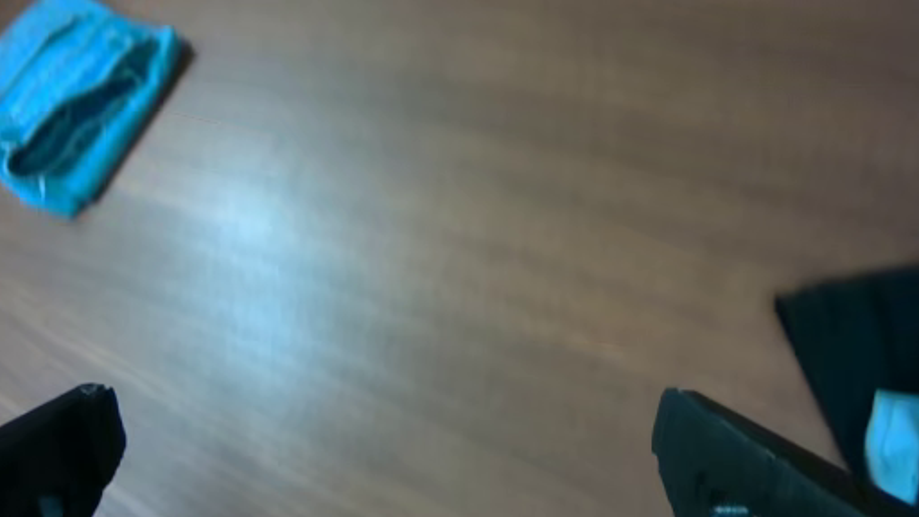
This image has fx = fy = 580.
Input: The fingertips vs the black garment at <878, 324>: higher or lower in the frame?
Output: The fingertips are lower in the frame.
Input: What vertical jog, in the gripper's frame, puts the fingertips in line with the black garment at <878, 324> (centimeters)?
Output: You'd move 14.3cm down.
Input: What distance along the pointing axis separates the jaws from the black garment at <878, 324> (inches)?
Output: Around 8.7in forward.
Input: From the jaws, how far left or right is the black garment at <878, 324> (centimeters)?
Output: My estimate is 29.9cm to the right.
